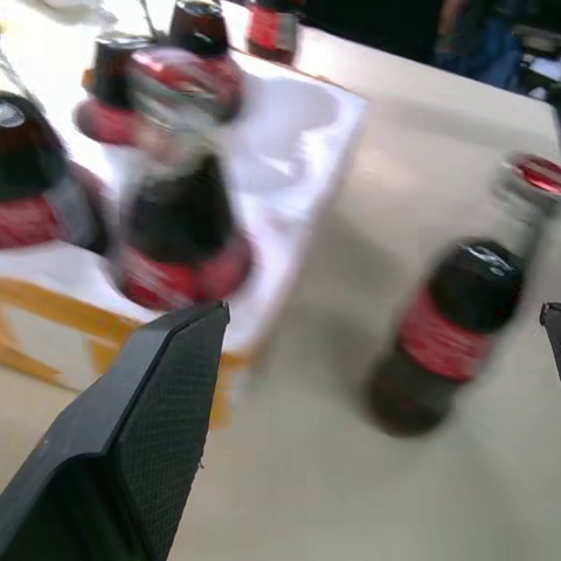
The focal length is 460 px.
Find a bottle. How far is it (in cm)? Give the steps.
Position in the image: (466, 300)
Edges: (432, 273), (509, 319)
Apparent size = sqrt((509 - 432)**2 + (319 - 273)**2) = 90 px
Real size ~ 3.9 cm
Depth = focal length * real size / apparent size = 460 * 3.9 / 90 = 19.9 cm
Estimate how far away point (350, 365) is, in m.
0.281
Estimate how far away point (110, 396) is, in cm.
6.4
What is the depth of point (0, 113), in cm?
15.5
